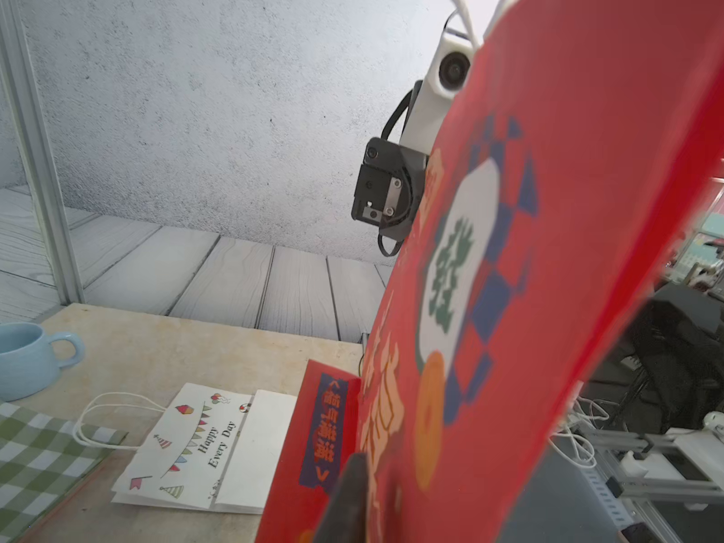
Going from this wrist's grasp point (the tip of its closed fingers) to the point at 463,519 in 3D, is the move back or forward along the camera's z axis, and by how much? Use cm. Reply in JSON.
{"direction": "back", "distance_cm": 4.0}

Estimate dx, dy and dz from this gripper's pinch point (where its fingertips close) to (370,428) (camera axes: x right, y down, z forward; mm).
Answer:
(-3, 2, 25)

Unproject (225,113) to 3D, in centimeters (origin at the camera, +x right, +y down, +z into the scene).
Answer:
(-27.2, -29.5, 65.2)

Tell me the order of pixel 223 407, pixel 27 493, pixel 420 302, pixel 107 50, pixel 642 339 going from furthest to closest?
pixel 642 339, pixel 107 50, pixel 223 407, pixel 27 493, pixel 420 302

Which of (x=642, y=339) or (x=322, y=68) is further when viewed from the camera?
(x=642, y=339)

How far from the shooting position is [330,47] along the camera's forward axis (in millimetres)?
607

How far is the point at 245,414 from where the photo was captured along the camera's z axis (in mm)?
558

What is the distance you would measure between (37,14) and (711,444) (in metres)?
1.568

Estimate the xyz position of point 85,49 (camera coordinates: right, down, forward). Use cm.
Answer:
(-49.5, -37.3, 61.0)

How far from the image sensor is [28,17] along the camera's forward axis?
59.3 cm

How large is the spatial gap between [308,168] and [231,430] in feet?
1.666

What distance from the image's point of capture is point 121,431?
48.5 centimetres

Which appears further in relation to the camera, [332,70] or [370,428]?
[332,70]

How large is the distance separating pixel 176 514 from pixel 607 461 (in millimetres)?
826

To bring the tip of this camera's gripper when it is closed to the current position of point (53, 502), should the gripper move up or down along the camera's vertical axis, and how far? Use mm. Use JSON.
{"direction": "down", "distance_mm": 215}

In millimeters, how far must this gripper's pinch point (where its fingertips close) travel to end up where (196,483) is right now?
485

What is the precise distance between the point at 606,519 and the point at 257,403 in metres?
0.677

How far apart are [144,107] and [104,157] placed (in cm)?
13.7

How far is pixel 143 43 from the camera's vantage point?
1.990 ft

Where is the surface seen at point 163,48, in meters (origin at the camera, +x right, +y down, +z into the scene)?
(-0.362, -0.382, 0.610)

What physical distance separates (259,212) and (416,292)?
0.688 metres

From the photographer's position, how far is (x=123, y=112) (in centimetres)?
65.1

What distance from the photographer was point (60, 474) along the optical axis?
1.380 ft

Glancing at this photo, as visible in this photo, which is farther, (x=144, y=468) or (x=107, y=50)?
(x=107, y=50)

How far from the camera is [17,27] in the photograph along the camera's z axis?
56.8 cm

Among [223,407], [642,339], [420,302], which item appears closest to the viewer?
[420,302]

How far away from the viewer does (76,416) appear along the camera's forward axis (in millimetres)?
499
